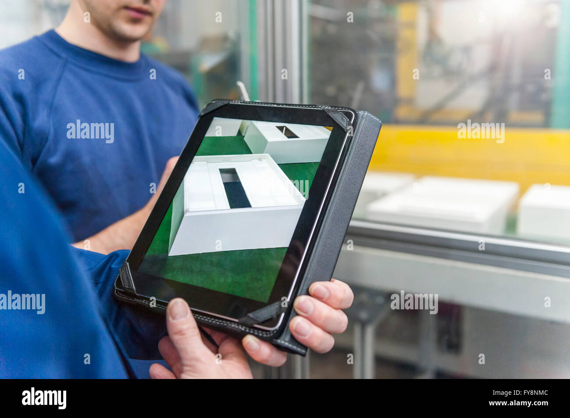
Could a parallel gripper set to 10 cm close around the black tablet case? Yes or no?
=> No
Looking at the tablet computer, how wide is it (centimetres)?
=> 17.6
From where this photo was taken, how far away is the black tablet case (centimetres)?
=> 63.2
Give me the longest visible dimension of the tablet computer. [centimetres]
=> 26.9
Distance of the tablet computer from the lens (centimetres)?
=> 67.2
